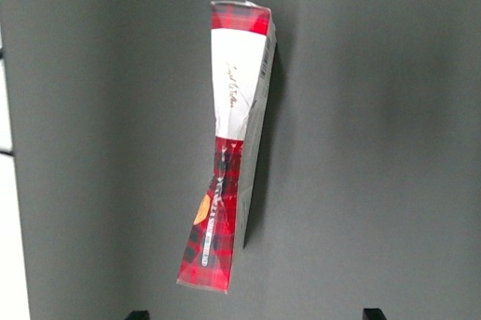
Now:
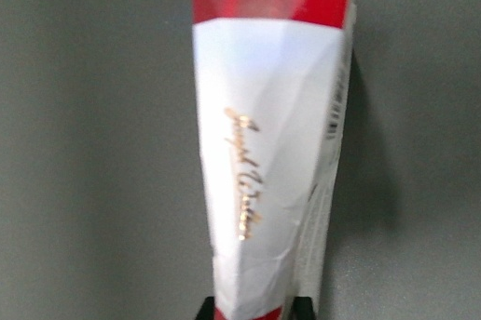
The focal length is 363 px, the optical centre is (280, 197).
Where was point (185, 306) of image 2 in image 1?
[165, 178]
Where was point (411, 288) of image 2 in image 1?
[291, 174]
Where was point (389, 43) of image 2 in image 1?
[293, 46]
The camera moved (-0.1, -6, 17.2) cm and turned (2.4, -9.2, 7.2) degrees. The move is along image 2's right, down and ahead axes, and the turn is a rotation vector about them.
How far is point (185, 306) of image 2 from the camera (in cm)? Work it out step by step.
Match in image 1: (165, 178)
Lens distortion: small
Corrected for the turn = (165, 178) rotated by (-2.4, 9.2, -7.2) degrees = (226, 204)
Shift in y = 204 - 306 = -102 px
Pixels from centre = 204 - 197 = 7 px
Depth = (focal length * move down - pixels from centre * move ahead) / shift = (363 * (-6) - 7 * 17.2) / (-102) = (-2178 - 120.4) / (-102) = -2298.4 / (-102) = 22.5 cm
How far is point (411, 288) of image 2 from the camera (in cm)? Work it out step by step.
Match in image 1: (291, 174)
Lens distortion: small
Corrected for the turn = (291, 174) rotated by (-2.4, 9.2, -7.2) degrees = (348, 184)
Shift in y = 184 - 288 = -104 px
Pixels from centre = 184 - 197 = -13 px
Depth = (focal length * move down - pixels from centre * move ahead) / shift = (363 * (-6) - (-13) * 17.2) / (-104) = (-2178 - (-223.6)) / (-104) = -1954.4 / (-104) = 18.8 cm
